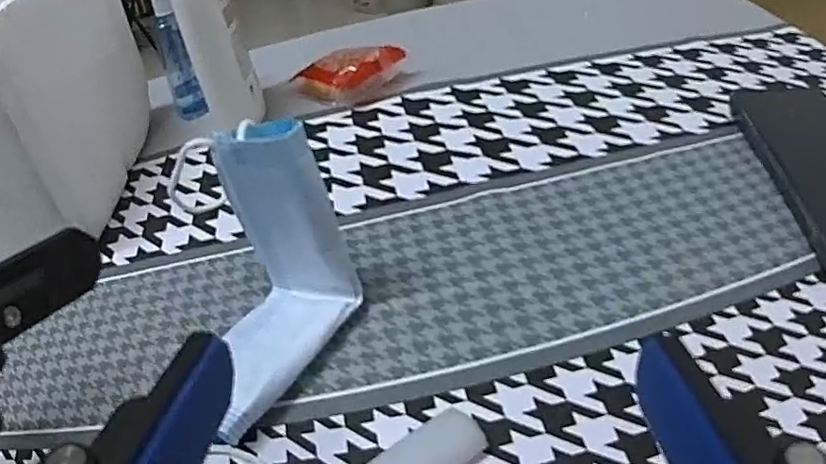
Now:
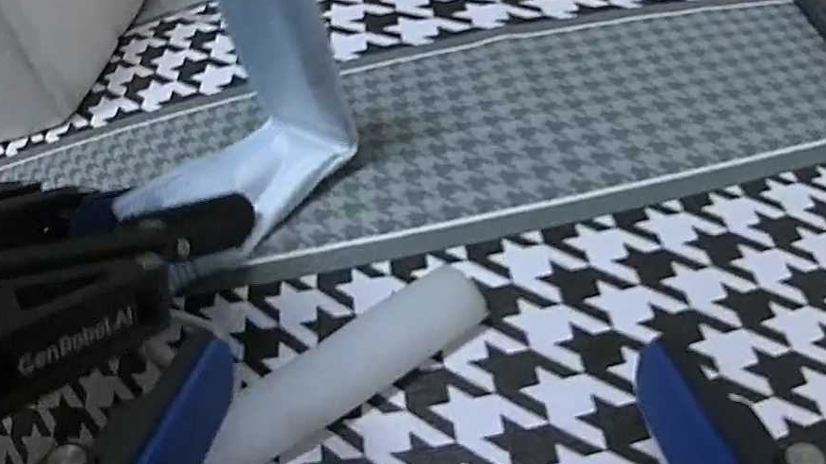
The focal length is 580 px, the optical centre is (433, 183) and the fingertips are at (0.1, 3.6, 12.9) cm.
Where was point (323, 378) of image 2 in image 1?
out of view
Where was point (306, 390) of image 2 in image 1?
out of view
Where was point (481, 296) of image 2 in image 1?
[480, 430]
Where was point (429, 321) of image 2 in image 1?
[441, 451]
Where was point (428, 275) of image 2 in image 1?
[438, 415]
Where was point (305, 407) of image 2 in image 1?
out of view
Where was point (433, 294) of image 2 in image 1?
[443, 430]
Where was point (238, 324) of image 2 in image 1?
[280, 457]
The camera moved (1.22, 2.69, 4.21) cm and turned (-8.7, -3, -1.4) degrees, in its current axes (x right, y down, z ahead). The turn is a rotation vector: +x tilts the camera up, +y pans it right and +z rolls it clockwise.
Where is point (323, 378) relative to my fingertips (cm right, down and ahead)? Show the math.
Same point in image 1: out of view, so can't triangulate
Depth ≈ 14.6 cm
Right of the camera ≈ -2.9 cm
Down from the camera ≈ 5.2 cm
From the fingertips = (right, down, depth) - fingertips = (-2.9, 5.2, 14.6) - (0.1, 3.6, 12.9) = (-3.0, 1.6, 1.7) cm
Between the fingers? no
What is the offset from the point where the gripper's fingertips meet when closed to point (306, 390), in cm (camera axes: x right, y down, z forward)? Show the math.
Same point in image 1: out of view, so can't triangulate
Depth ≈ 14.4 cm
Right of the camera ≈ -3.3 cm
Down from the camera ≈ 5.5 cm
From the fingertips = (right, down, depth) - fingertips = (-3.3, 5.5, 14.4) - (0.1, 3.6, 12.9) = (-3.4, 1.9, 1.5) cm
Between the fingers? no
